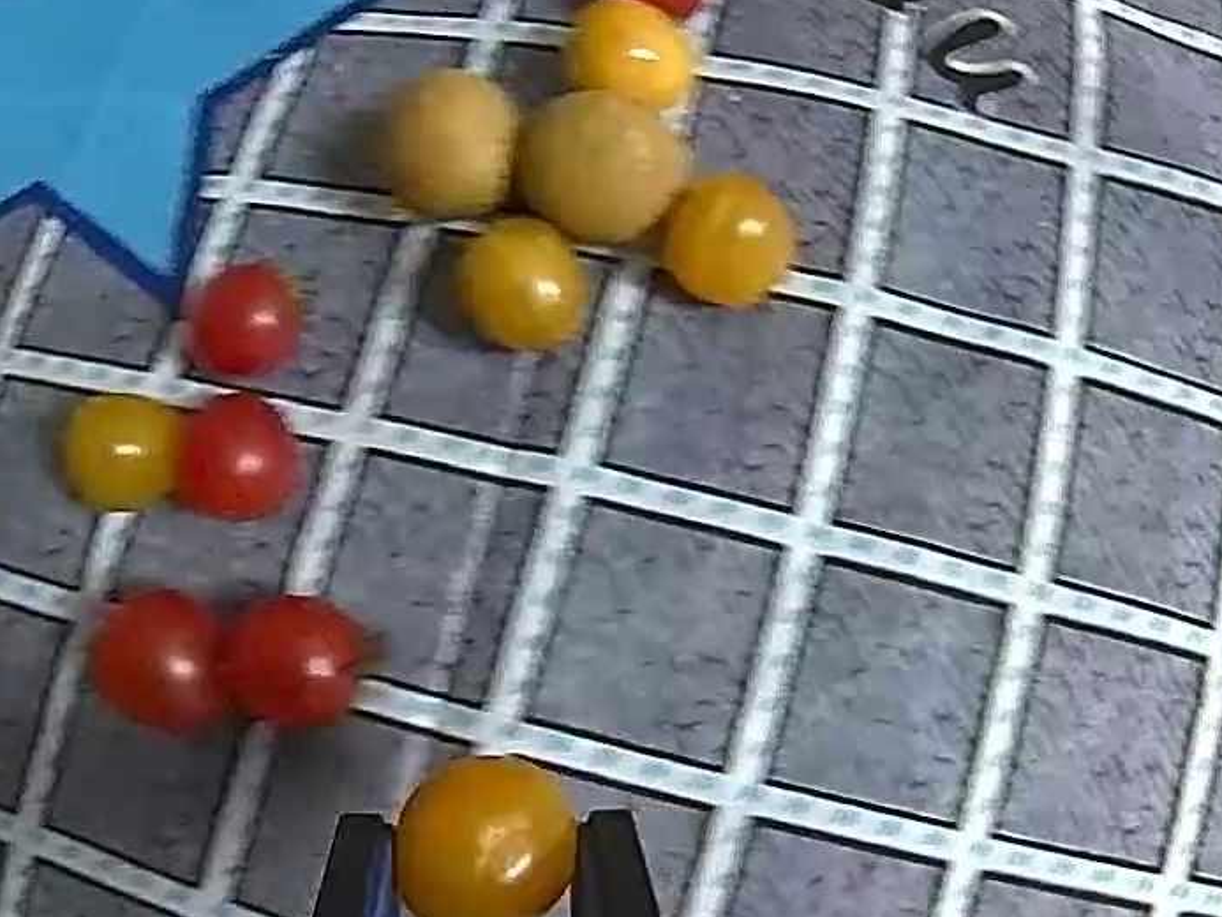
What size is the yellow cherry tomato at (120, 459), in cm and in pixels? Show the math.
Real size ≈ 2.0 cm
Endpoints: (120, 394), (120, 510)
Size in the image = 510 - 394 = 116 px
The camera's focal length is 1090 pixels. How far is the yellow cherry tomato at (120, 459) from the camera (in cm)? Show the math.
Depth = focal length × real size / size in the image = 1090 × 2.0 / 116 = 18.8 cm
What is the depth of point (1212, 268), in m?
0.16
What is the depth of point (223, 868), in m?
0.17
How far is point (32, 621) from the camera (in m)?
0.19
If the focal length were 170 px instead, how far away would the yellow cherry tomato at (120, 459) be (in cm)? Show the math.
Depth = focal length × real size / size in the image = 170 × 2.0 / 116 = 2.9 cm
